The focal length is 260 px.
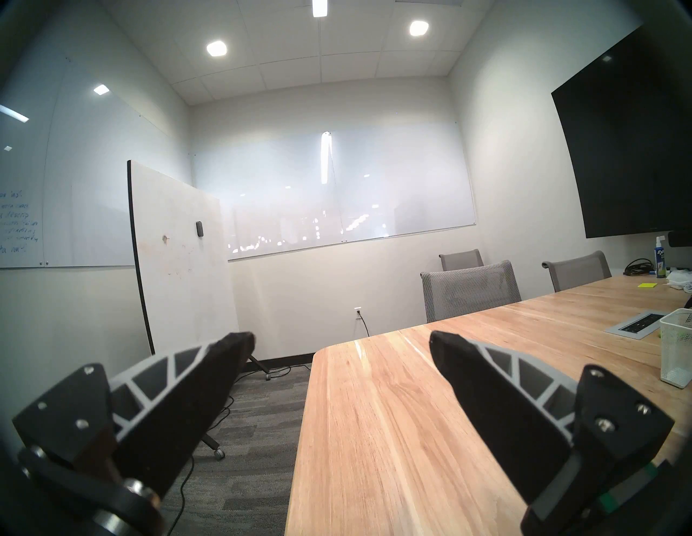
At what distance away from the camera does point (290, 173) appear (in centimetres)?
272.3

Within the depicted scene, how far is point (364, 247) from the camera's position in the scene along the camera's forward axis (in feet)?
9.021

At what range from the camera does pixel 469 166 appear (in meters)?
2.759

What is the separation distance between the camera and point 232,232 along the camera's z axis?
269.1 cm

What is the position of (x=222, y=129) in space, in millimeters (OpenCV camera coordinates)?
(-1339, -1491, 2688)

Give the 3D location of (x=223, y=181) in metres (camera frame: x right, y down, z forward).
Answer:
(-1.283, -0.904, 2.686)

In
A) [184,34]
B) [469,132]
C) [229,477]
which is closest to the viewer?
[229,477]

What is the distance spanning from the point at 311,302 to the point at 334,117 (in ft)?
6.584

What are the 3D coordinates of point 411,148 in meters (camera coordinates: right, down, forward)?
(0.727, -1.277, 2.785)

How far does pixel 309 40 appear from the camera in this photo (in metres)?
2.094

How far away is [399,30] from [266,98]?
5.041 feet

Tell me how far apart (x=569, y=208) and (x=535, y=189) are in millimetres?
351

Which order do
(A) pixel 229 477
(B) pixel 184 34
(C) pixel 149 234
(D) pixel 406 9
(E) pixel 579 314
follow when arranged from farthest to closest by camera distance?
(D) pixel 406 9 → (B) pixel 184 34 → (C) pixel 149 234 → (A) pixel 229 477 → (E) pixel 579 314

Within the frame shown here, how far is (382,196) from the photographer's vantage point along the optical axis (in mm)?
2764

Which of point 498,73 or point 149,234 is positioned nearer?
point 149,234

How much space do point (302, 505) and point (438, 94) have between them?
3.587 metres

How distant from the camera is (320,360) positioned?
2.606ft

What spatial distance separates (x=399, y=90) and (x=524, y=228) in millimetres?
2018

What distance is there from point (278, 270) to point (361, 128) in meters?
1.769

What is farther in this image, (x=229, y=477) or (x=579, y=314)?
(x=229, y=477)

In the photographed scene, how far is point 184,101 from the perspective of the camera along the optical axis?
2.527 metres

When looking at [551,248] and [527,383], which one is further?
[551,248]

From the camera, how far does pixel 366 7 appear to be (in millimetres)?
1781
